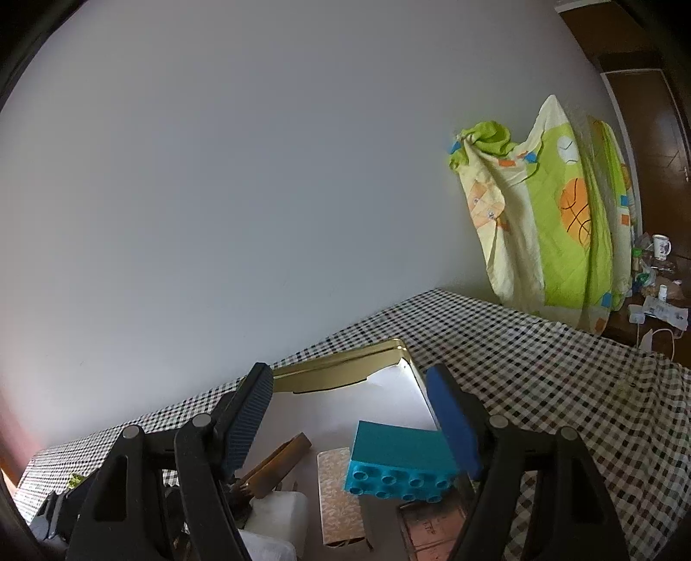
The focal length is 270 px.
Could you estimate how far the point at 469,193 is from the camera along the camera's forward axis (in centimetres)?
46.8

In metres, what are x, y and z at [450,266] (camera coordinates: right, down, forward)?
(0.209, -0.064, 0.518)

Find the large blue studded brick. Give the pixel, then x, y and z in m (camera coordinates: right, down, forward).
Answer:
(402, 464), at (0.029, 0.090, 0.120)

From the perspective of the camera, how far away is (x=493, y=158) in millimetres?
444

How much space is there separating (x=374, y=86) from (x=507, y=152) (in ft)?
1.067

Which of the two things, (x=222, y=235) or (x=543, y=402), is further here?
(x=222, y=235)

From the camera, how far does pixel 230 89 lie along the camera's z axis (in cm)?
30.7

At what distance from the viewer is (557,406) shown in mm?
168

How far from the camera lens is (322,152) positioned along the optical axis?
388 mm

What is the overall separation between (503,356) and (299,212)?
0.352 m

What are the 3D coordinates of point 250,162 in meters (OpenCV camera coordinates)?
(-0.153, -0.209, 0.353)

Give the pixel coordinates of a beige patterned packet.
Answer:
(339,501)

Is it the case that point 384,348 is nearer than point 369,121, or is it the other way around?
point 384,348

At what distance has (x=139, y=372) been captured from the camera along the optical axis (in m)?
0.341

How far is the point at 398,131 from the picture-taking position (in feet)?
1.390

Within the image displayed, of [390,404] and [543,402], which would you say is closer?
[543,402]

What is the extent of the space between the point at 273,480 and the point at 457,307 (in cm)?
36.4

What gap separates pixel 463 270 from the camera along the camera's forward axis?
533mm

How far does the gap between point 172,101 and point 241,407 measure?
486 millimetres
